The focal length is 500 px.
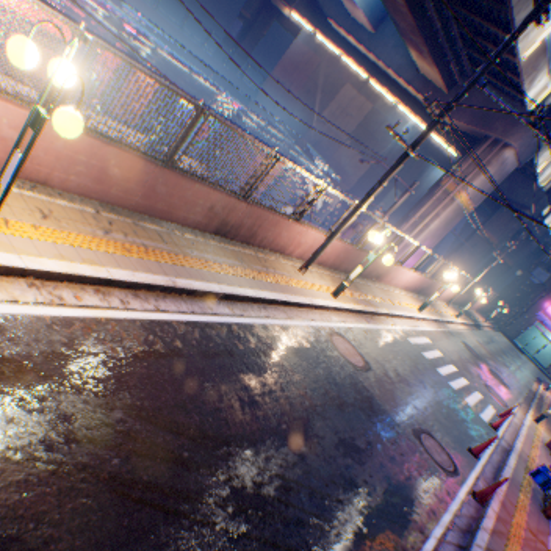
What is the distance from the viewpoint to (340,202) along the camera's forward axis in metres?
40.6

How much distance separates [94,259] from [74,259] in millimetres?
407

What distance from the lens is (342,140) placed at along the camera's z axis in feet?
134

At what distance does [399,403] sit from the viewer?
1252 cm

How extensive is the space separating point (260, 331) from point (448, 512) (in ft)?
16.8

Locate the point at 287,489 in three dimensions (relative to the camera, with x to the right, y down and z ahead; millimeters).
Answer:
(156, 2881, 6367)

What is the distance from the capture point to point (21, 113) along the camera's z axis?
687 centimetres

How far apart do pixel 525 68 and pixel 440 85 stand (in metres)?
5.09

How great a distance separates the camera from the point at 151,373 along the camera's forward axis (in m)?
6.35

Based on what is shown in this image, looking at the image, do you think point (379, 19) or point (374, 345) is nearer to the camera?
point (374, 345)

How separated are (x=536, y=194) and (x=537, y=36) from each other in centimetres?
1891

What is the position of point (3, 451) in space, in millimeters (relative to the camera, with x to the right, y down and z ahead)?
(-2350, 1517, 4003)

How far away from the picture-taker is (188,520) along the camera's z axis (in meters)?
4.77

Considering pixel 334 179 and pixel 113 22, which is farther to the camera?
pixel 334 179

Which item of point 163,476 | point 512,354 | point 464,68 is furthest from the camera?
point 512,354

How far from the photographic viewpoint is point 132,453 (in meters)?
4.99

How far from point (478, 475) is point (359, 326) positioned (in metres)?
5.36

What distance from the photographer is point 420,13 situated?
2116cm

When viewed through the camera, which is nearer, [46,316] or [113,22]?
[46,316]

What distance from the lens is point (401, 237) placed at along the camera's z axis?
1984 cm

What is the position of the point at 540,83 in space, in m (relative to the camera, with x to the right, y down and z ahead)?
(11.38, -7.98, 24.18)

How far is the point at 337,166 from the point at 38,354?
37.3 metres

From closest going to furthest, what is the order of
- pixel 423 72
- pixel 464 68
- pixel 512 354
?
1. pixel 464 68
2. pixel 423 72
3. pixel 512 354
